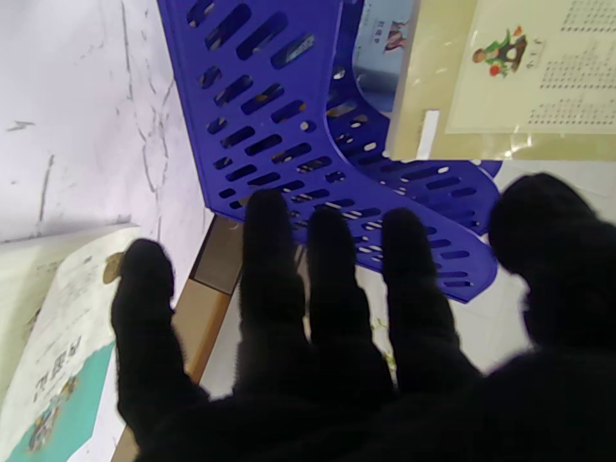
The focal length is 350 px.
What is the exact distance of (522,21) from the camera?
0.844 ft

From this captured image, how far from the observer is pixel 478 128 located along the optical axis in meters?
0.286

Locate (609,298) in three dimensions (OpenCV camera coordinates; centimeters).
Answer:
(4.7, 1.1, 5.7)

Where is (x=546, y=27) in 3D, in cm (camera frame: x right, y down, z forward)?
(17.0, -14.6, 25.7)

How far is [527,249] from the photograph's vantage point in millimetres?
70

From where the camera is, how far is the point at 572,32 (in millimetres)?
259

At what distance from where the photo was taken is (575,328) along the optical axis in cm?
5.9

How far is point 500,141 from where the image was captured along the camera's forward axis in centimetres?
28.9

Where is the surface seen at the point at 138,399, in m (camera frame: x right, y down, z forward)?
(-0.043, 0.043, 0.087)

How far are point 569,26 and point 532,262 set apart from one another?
0.283 metres

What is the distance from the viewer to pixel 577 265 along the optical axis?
0.200 ft

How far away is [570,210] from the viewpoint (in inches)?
2.66

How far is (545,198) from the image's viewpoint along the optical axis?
7.1 cm
